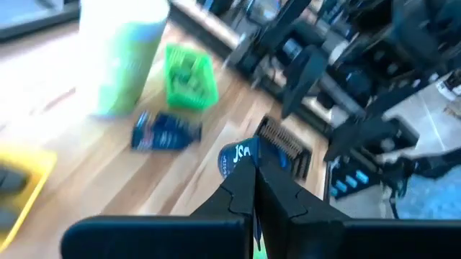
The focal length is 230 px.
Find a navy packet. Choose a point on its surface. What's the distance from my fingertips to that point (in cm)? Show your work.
Where the fingertips would meet: at (253, 172), depth ≈ 11.0 cm
Navy packet: at (166, 132), depth ≈ 45.2 cm
Forward = object depth - fingertip depth = 45.2 - 11.0 = 34.2 cm
Right of the fingertips ≈ -13.7 cm
Down from the fingertips ≈ -1.7 cm
Total distance = √(forward² + right² + down²) = √(34.2² + (-13.7)² + (-1.7)²) = 36.9 cm
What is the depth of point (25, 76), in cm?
39.7
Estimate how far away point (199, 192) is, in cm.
44.1
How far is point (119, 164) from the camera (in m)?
0.395
